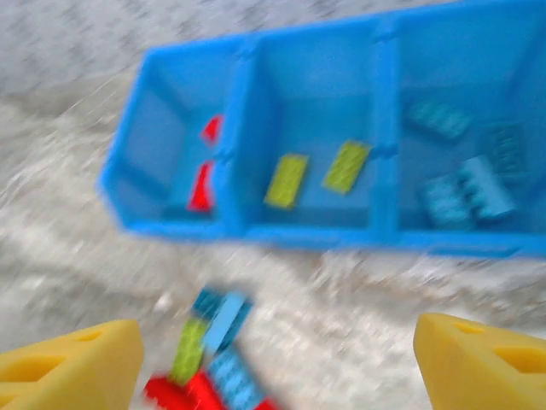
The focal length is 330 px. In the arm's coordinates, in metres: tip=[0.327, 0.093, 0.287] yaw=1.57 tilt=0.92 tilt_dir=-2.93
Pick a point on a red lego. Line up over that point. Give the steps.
Red lego: at (201, 201)
Going straight down, the gripper lands at: (353, 353)
Error right in the picture: about -0.167 m
Error up in the picture: about 0.182 m
Picture right, in the arm's axes = (cos(yaw), sin(yaw)) = (cos(1.57), sin(1.57)) = (0.001, 1.000)
Picture up, in the arm's axes = (-sin(yaw), cos(yaw)) = (-1.000, 0.001)
Move = error right * picture right + error up * picture up = -0.167 * (0.001, 1.000) + 0.182 * (-1.000, 0.001) = (-0.182, -0.167) m
New position = tip + move = (0.327, 0.093) + (-0.182, -0.167) = (0.145, -0.074) m
Distance to move = sqrt((-0.182)^2 + (-0.167)^2) = 0.247 m
Lined up already (within 0.02 m)? 0.247 >= 0.02, so no
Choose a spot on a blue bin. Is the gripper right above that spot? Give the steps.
Blue bin: at (300, 90)
Going straight down, the gripper lands at: (353, 353)
Error right in the picture: about -0.029 m
Error up in the picture: about 0.328 m
Picture right, in the arm's axes = (cos(yaw), sin(yaw)) = (cos(1.57), sin(1.57)) = (0.001, 1.000)
Picture up, in the arm's axes = (-sin(yaw), cos(yaw)) = (-1.000, 0.001)
Move = error right * picture right + error up * picture up = -0.029 * (0.001, 1.000) + 0.328 * (-1.000, 0.001) = (-0.328, -0.029) m
New position = tip + move = (0.327, 0.093) + (-0.328, -0.029) = (-0.001, 0.064) m
Distance to move = sqrt((-0.328)^2 + (-0.029)^2) = 0.329 m
Lined up (within 0.02 m)? 0.329 >= 0.02, so no
